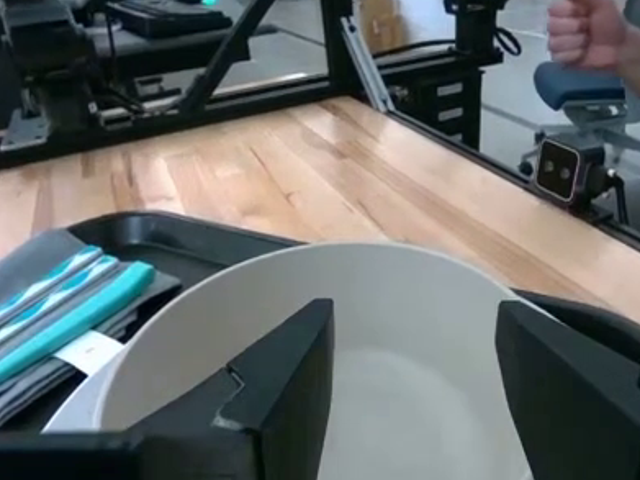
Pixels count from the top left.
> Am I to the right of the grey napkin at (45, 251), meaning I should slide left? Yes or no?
yes
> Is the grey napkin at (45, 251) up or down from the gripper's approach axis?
Move the gripper down.
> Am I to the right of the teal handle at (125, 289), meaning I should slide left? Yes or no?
yes
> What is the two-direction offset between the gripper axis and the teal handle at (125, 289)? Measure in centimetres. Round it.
Go 17 cm left and 10 cm down.
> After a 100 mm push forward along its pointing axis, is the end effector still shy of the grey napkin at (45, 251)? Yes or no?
yes
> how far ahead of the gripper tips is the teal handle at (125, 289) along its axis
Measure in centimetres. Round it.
Roughly 21 cm ahead of the tips.
